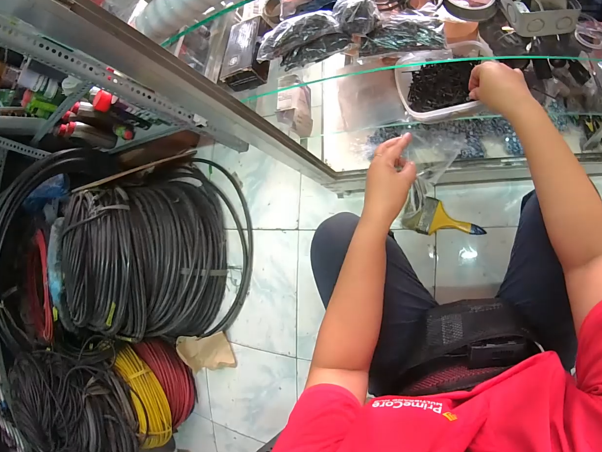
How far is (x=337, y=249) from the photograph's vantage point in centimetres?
47.0

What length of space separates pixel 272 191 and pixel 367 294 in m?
0.701

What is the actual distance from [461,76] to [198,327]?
1.127 meters

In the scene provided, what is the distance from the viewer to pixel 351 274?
1.256 feet

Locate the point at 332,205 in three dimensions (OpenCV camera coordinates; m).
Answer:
(0.093, -0.059, 0.892)

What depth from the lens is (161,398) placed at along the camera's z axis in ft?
3.004

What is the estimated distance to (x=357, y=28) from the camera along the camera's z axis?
0.999ft

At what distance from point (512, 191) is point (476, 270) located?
0.235 meters

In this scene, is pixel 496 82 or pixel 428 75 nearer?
pixel 496 82

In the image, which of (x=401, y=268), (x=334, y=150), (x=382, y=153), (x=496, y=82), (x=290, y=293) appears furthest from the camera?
(x=290, y=293)

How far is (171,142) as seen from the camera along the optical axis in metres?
1.156

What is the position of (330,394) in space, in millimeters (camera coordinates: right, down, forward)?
(28, 193, 305)

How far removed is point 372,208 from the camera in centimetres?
37.5

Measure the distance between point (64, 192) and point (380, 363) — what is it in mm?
1308

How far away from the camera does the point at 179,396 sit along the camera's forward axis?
3.319ft

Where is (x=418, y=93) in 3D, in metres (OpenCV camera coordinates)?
(0.195, -0.224, 0.447)

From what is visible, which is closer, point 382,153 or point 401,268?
point 382,153

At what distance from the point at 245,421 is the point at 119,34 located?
1.235 m

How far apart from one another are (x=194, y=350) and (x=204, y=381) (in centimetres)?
18.2

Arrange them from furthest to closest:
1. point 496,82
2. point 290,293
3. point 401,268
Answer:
point 290,293
point 401,268
point 496,82

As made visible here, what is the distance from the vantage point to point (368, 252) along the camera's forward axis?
0.374 metres

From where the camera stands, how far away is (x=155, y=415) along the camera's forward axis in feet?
2.815

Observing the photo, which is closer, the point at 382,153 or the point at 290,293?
the point at 382,153
